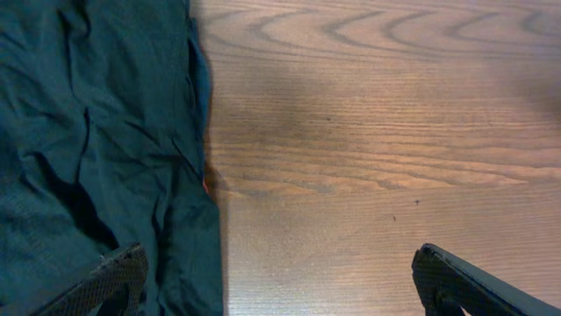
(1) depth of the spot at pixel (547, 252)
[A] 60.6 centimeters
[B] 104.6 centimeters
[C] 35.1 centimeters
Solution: [C]
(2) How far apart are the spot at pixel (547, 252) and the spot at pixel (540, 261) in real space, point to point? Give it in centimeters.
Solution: 1.6 centimeters
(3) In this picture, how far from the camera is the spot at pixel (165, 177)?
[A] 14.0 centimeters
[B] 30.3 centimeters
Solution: [B]
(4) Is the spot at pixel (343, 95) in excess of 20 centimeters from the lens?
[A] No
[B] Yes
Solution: [B]
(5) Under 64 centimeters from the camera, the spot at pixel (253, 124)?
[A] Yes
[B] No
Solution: [A]
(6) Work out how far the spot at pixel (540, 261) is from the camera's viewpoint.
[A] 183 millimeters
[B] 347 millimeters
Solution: [B]
